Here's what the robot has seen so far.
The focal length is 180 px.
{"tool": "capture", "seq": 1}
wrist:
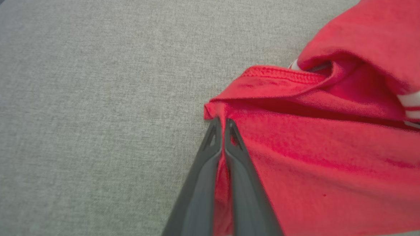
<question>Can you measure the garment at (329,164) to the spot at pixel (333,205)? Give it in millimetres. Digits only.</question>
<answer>24</answer>
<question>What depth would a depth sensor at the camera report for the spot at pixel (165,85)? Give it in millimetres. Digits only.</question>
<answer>130</answer>
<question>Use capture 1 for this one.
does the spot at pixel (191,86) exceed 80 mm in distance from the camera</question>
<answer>yes</answer>
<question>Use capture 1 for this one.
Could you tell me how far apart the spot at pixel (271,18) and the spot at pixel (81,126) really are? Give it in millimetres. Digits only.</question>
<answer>184</answer>
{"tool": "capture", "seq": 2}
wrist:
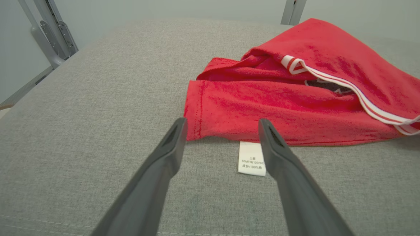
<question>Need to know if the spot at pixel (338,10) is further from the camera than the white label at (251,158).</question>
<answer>yes</answer>
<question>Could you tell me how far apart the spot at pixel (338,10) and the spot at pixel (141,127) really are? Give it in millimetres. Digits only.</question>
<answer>866</answer>
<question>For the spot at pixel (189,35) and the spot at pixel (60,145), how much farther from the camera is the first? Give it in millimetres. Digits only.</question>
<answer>164</answer>
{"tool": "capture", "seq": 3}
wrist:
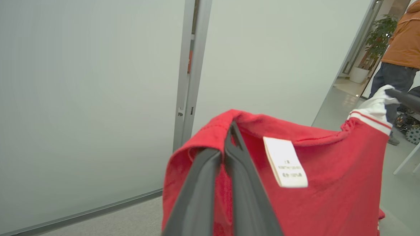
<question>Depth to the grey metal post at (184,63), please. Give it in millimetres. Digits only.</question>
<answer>596</answer>
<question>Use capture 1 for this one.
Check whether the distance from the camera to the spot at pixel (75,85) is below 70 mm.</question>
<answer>no</answer>
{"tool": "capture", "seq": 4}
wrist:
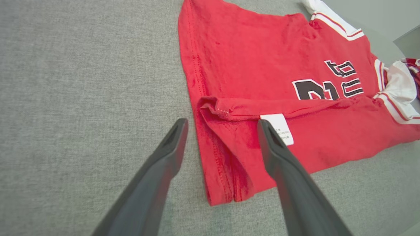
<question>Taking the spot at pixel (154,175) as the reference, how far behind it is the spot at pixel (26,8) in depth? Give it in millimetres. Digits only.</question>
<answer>81</answer>
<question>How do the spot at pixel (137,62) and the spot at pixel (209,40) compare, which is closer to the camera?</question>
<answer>spot at pixel (137,62)</answer>
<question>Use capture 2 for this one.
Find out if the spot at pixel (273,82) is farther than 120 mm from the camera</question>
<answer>yes</answer>
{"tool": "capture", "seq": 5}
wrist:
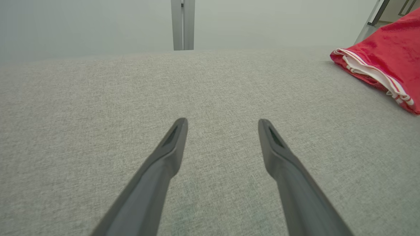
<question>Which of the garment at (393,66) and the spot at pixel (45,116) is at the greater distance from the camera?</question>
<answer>garment at (393,66)</answer>
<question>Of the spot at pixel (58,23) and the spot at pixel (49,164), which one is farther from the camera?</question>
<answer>spot at pixel (58,23)</answer>
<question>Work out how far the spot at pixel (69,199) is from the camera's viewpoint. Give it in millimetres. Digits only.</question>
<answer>125</answer>
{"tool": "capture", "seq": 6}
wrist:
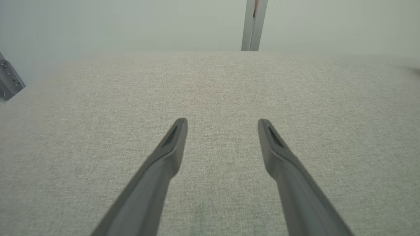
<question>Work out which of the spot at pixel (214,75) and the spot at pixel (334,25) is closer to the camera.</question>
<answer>spot at pixel (214,75)</answer>
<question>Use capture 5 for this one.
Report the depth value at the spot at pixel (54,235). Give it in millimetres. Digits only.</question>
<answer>109</answer>
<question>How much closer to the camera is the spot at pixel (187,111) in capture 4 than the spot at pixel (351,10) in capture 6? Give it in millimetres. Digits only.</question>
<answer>478</answer>
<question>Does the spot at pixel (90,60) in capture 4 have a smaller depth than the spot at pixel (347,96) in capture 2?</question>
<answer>yes</answer>
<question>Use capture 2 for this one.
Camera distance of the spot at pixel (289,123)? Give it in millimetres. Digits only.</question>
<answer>168</answer>
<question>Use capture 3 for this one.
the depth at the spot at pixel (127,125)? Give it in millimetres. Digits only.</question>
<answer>607</answer>
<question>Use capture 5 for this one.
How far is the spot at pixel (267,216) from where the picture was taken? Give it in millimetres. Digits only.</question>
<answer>128</answer>
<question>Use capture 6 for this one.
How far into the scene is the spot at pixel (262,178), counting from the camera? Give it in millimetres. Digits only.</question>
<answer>174</answer>
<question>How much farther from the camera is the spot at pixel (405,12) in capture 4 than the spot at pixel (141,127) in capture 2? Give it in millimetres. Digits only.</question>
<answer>522</answer>
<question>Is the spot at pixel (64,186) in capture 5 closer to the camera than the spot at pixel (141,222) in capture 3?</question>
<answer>yes</answer>
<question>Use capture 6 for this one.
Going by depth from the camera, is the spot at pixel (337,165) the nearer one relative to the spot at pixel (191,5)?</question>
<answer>yes</answer>
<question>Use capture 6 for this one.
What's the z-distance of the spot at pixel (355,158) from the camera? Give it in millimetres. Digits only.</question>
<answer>188</answer>
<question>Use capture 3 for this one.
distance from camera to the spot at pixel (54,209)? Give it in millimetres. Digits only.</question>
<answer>630</answer>
